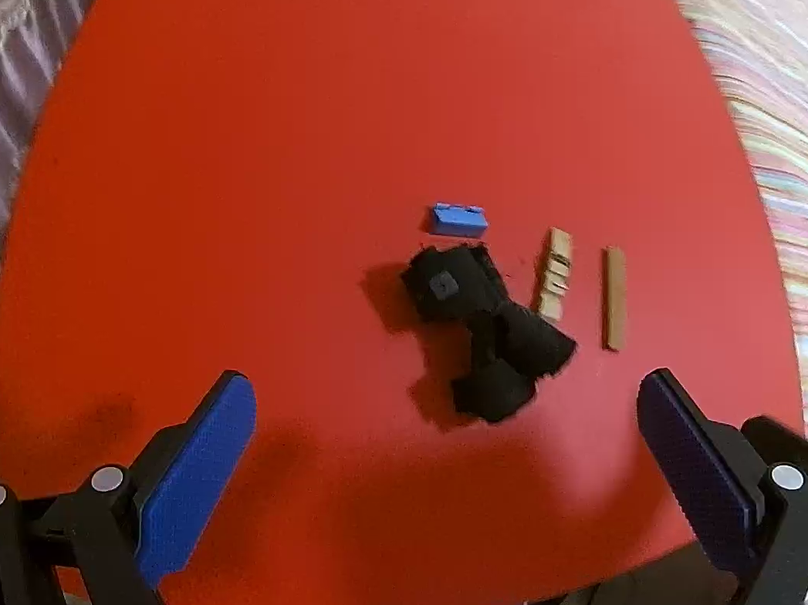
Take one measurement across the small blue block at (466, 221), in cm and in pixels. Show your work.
Actual size ≈ 2.8 cm
Edges: (432, 218), (487, 223)
Apparent size = √((487 - 432)² + (223 - 218)²) = 55 px
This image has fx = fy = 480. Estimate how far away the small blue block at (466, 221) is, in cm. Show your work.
Distance from the camera = focal length × actual size / apparent size = 480 × 2.8 / 55 = 24.4 cm
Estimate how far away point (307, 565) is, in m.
0.161
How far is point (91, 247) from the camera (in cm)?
17.6
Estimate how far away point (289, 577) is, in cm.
15.7
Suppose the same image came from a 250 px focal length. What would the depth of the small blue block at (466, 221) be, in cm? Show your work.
Distance from the camera = focal length × actual size / apparent size = 250 × 2.8 / 55 = 12.7 cm
